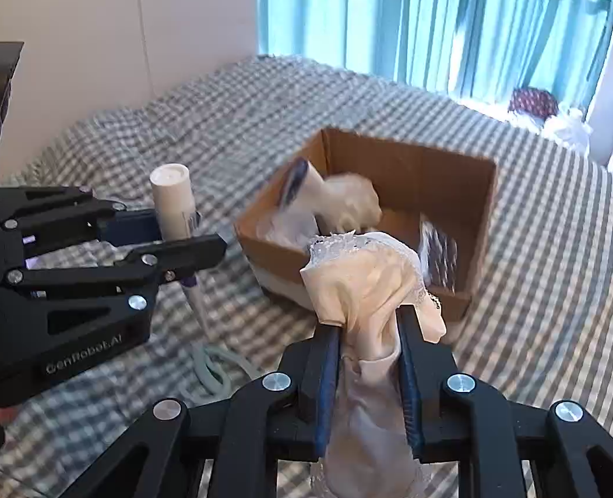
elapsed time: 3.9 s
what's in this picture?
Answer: black robot grippers are working over a bed with a checkered cover, with one holding a piece of cream fabric near an open cardboard box.
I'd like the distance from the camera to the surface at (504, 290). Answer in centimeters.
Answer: Maybe 35.9 cm.
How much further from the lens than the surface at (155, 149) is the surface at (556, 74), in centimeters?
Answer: About 102.4 cm further away.
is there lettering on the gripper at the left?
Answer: yes, there is
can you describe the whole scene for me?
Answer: a black gripper in the foreground holds up a cream, lace-edged fabric item, while another black gripper at the left is by a white stick-like object. behind them an open cardboard box with a few items inside sits on a checkered bedspread. there are blue-green curtains at the back and a pale wall on the left.
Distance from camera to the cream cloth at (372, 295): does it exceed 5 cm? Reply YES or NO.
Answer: YES
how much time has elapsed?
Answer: 3.9 s
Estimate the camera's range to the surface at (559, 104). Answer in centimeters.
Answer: The surface at (559, 104) sits about 168.8 cm away.
